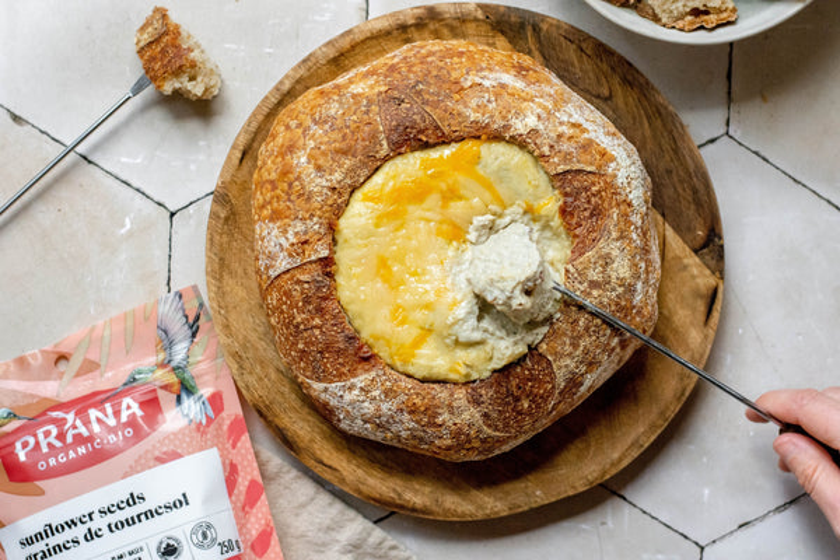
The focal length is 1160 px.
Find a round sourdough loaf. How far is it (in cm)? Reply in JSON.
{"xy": [422, 121], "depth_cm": 60.1}
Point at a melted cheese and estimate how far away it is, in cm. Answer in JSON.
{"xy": [430, 252], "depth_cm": 59.9}
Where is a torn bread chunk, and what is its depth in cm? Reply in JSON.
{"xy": [175, 59], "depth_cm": 69.3}
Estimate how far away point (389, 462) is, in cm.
68.8
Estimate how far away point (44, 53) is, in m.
0.731
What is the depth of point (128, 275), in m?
0.725
